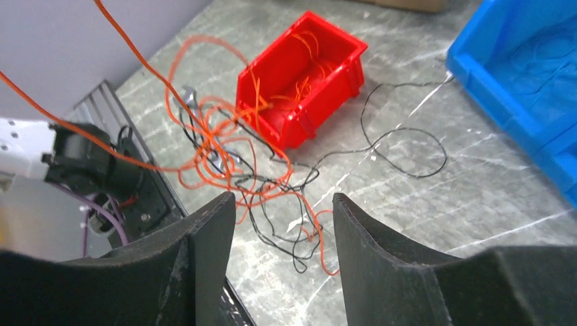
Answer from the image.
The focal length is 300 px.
The approach-axis offset between the TCP and the red plastic bin located at column 299, row 67 is 34 centimetres.
The approach-axis offset between the TCP and the two-compartment blue bin located at column 512, row 58 is 27 centimetres.
Centering the tool tip on the two-compartment blue bin located at column 512, row 58 calls for a sideways translation of 29 centimetres to the right.
Aligning the TCP with the red plastic bin located at column 299, row 67 requires a shift to the right.
